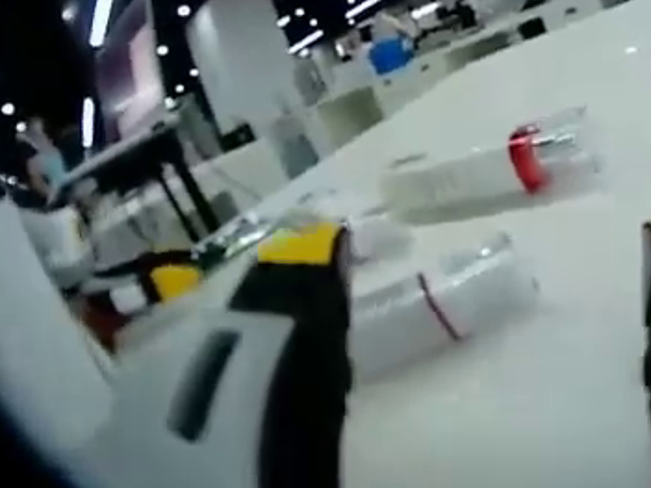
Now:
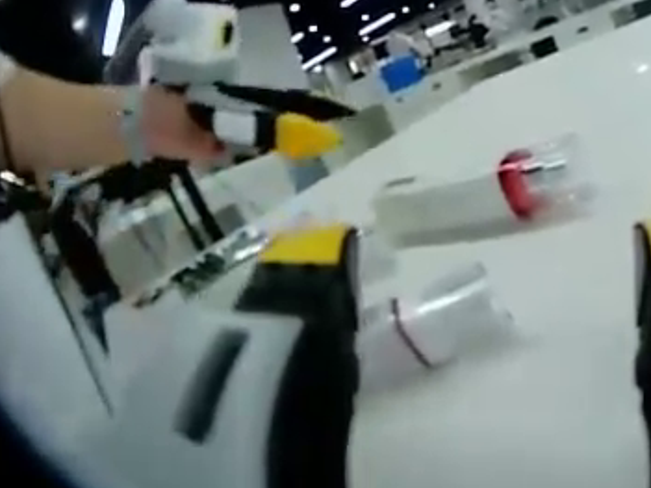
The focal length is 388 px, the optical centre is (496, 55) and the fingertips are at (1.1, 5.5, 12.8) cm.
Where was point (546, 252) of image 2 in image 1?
[558, 225]
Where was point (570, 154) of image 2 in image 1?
[578, 128]
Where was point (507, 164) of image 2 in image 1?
[517, 138]
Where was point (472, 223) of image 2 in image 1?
[483, 198]
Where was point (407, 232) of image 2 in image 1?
[419, 209]
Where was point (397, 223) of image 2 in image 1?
[409, 200]
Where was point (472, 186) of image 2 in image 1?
[482, 161]
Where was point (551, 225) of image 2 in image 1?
[562, 198]
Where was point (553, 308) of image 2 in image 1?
[568, 281]
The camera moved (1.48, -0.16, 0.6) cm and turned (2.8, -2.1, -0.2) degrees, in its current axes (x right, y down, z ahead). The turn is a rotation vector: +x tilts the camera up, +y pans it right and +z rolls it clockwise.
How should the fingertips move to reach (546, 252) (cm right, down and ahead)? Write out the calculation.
Same point in image 1: (558, 225)
Lens distortion: large, but it mostly cancels out here
With the camera's turn undone = (558, 225) rotated by (-2.8, 2.1, 0.2) degrees = (574, 250)
Disparity in x = 574 − 546 = 28 px
Pixels from centre = 574 − 496 = 78 px
Depth = (focal length × move right − pixels from centre × move ahead) ÷ disparity = (388 × 1.48 − 78 × 0.6) ÷ 28 = (574.24 − 46.8) ÷ 28 = 527.44 ÷ 28 = 18.8 cm
Right of the camera ≈ 2.6 cm
Down from the camera ≈ 10.6 cm
From the fingertips = (right, down, depth) − fingertips = (2.6, 10.6, 18.8) − (1.1, 5.5, 12.8) = (1.5, 5.1, 6.0) cm
Is that point where the fingertips would close? no
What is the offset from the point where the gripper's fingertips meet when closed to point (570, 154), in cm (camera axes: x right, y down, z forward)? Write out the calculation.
Same point in image 1: (578, 128)
Lens distortion: small
With the camera's turn undone = (578, 128) rotated by (-2.8, 2.1, 0.2) degrees = (594, 149)
Disparity in x = 594 − 570 = 24 px
Pixels from centre = 594 − 496 = 98 px
Depth = (focal length × move right − pixels from centre × move ahead) ÷ disparity = (388 × 1.48 − 98 × 0.6) ÷ 24 = (574.24 − 58.8) ÷ 24 = 515.44 ÷ 24 = 21.5 cm
Right of the camera ≈ 4.2 cm
Down from the camera ≈ 5.7 cm
From the fingertips = (right, down, depth) − fingertips = (4.2, 5.7, 21.5) − (1.1, 5.5, 12.8) = (3.1, 0.2, 8.7) cm
Is that point where the fingertips would close? no
